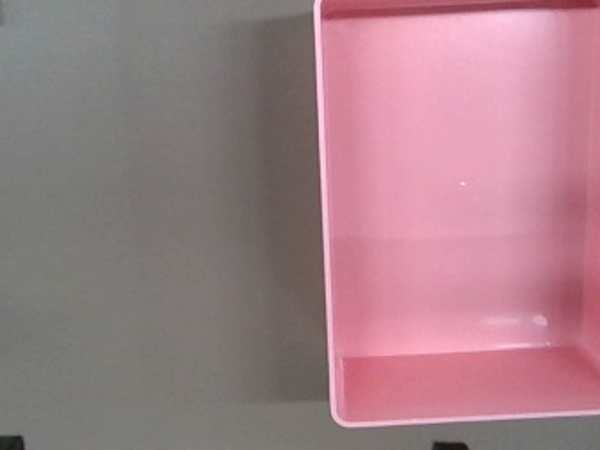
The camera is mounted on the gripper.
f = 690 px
the bin near (490,201) distance from lens (millimetres): 585
distance from camera to the spot at (339,361) (millimetres): 604
the spot at (397,105) depth estimate (millimetres): 564
the spot at (451,262) camera range (millimetres): 598
